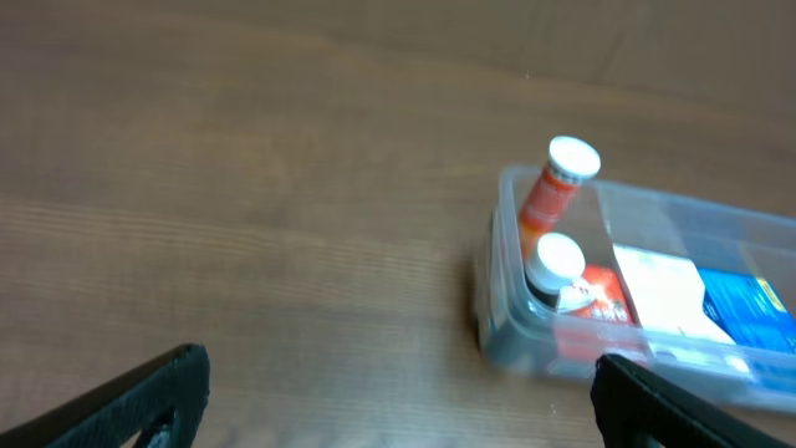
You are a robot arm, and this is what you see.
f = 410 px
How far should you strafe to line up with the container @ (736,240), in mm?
293 millimetres right
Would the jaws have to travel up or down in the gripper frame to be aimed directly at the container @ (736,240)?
down
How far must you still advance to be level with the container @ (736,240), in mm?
236 millimetres
